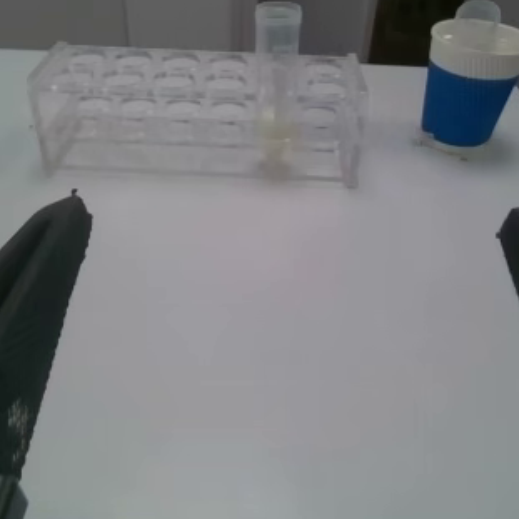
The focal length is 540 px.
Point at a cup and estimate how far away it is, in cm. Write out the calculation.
Location: (481, 49)
Endpoints: (429, 57), (508, 96)
Span in pixels = sqrt((508 - 429)^2 + (96 - 57)^2) = 88 px
Physical span ≈ 6.9 cm
Depth = focal length * physical span / span in pixels = 540 * 6.9 / 88 = 42.3 cm
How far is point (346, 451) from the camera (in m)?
0.25
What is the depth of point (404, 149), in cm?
46.2
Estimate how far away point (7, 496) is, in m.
0.07
